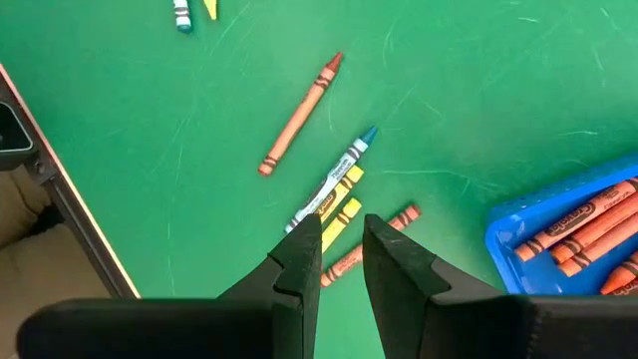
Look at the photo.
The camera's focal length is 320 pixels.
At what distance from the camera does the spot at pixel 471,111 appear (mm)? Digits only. 190
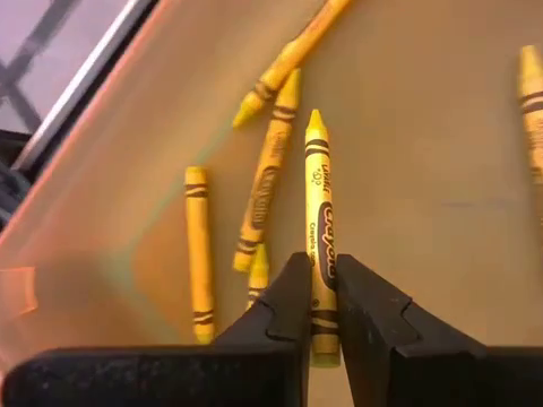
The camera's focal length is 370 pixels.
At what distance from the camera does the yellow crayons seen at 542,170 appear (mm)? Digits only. 128
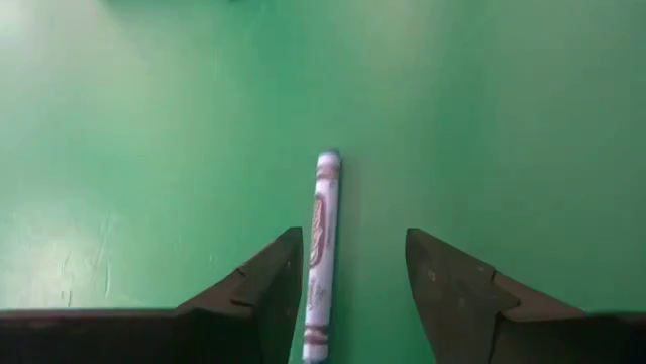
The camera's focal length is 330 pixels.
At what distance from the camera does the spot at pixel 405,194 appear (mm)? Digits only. 128
